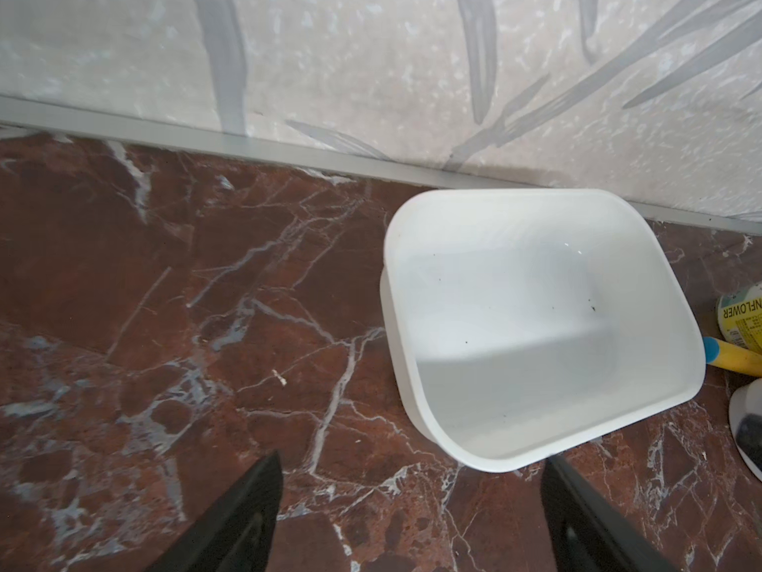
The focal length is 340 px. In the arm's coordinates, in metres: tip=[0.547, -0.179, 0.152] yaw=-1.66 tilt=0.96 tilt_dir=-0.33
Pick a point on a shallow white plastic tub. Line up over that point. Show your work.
Shallow white plastic tub: pixel (543, 335)
Spot straight below the gripper: (339, 463)
Offset right in the picture ~ 0.169 m
Offset up in the picture ~ 0.093 m
Picture right, in the arm's axes = (cos(yaw), sin(yaw)) = (cos(-1.66), sin(-1.66)) = (-0.089, -0.996)
Picture up, in the arm's axes = (-sin(yaw), cos(yaw)) = (0.996, -0.089)
Move = offset right * picture right + offset up * picture up = 0.169 * (-0.089, -0.996) + 0.093 * (0.996, -0.089) = (0.078, -0.177) m
Goal = tip + move = (0.547, -0.179) + (0.078, -0.177) = (0.625, -0.356) m
Distance to move = sqrt(0.078**2 + (-0.177)**2) = 0.193 m
Lined up to begin with (within 0.02 m)? 0.193 >= 0.02, so no
